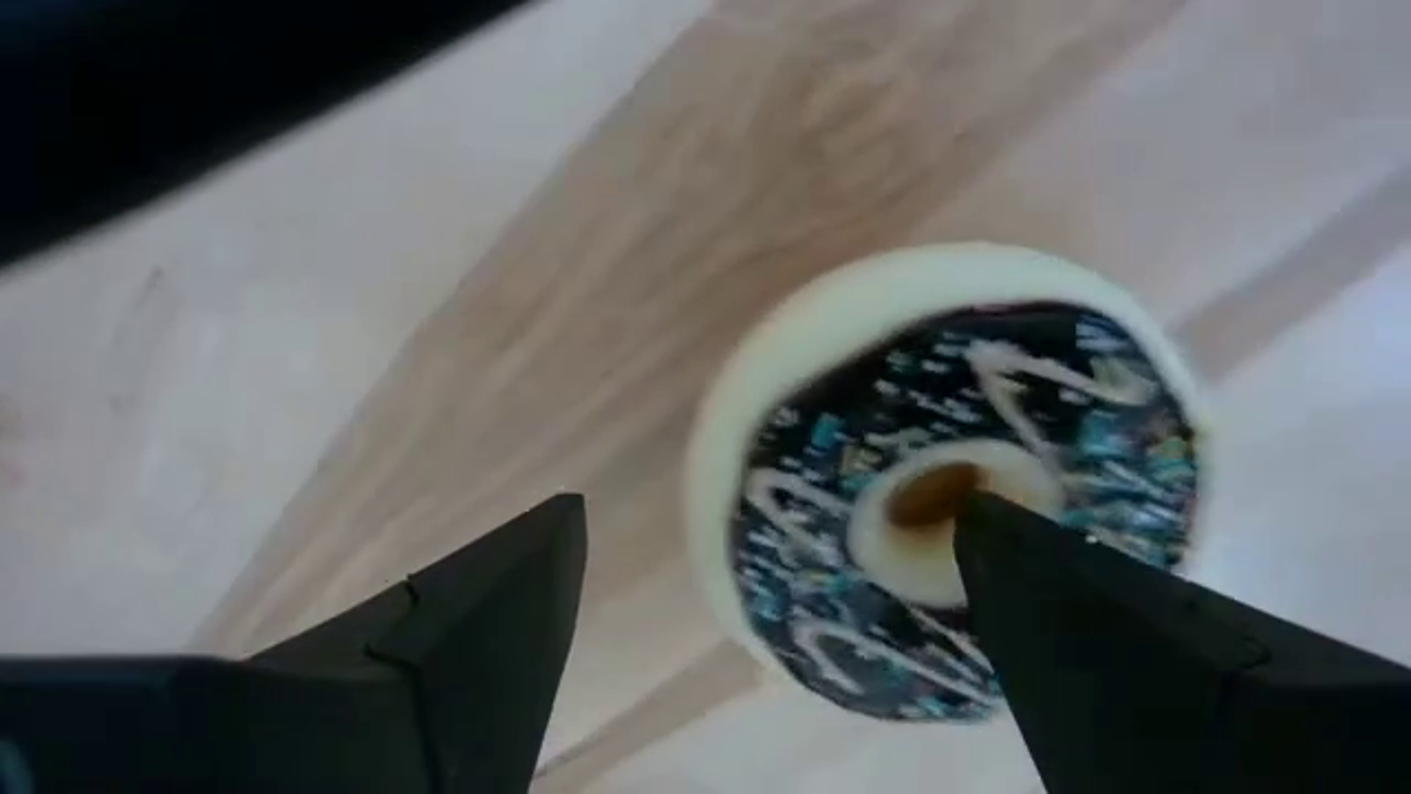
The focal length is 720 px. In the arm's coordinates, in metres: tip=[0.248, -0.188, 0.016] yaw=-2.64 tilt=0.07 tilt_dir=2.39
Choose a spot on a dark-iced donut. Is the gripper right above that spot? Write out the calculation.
Dark-iced donut: at (951, 479)
Spot straight below the gripper: (777, 528)
Error right in the picture ≈ 0.024 m
Error up in the picture ≈ 0.011 m
Picture right, in the arm's axes = (cos(yaw), sin(yaw)) = (cos(-2.64), sin(-2.64)) = (-0.877, -0.481)
Picture up, in the arm's axes = (-sin(yaw), cos(yaw)) = (0.481, -0.877)
Move = error right · picture right + error up · picture up = 0.024 · (-0.877, -0.481) + 0.011 · (0.481, -0.877) = (-0.016, -0.021) m
Target = tip + move = (0.248, -0.188) + (-0.016, -0.021) = (0.232, -0.209) m
Length of the move = √((-0.016)² + (-0.021)²) = 0.026 m
Lined up (within 0.02 m)? 0.026 ≥ 0.02, so no
